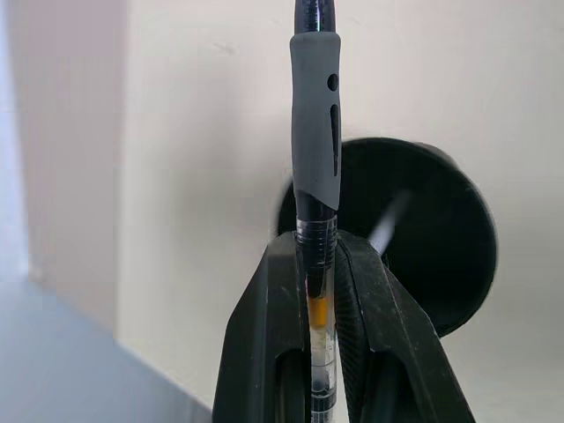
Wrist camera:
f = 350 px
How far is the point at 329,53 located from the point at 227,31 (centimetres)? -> Roughly 22.0 centimetres
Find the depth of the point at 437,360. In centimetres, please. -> Roughly 5.8 centimetres
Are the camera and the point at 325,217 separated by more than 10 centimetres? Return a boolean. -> False
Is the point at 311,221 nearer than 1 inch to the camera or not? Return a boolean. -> False
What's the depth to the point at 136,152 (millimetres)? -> Roughly 344 millimetres
